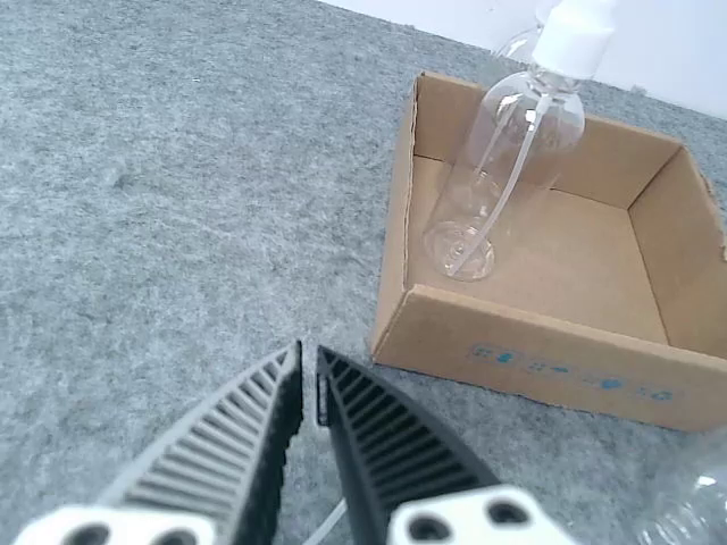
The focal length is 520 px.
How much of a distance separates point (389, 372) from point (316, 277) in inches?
3.07

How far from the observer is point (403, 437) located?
0.320ft

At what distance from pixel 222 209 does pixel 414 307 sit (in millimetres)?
163

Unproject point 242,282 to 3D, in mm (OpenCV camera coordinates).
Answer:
(-67, 5, 306)

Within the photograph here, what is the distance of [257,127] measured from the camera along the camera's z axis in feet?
1.271

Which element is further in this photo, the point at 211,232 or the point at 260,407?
the point at 211,232

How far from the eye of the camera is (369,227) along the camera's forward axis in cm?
35.3

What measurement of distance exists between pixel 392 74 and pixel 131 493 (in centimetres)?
44.8

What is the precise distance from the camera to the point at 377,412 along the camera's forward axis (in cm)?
10.7

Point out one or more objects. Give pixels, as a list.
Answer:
- thin white tube (327, 523)

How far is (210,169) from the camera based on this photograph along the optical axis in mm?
352

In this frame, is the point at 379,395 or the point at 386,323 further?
the point at 386,323

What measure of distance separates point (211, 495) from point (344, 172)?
0.318 m

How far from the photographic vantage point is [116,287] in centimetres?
28.6

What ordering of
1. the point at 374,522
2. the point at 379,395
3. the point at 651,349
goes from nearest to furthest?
the point at 374,522
the point at 379,395
the point at 651,349

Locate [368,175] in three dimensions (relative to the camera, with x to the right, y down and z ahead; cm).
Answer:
(1.0, -7.3, 38.3)

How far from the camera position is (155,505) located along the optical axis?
81 millimetres

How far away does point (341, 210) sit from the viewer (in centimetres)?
35.6
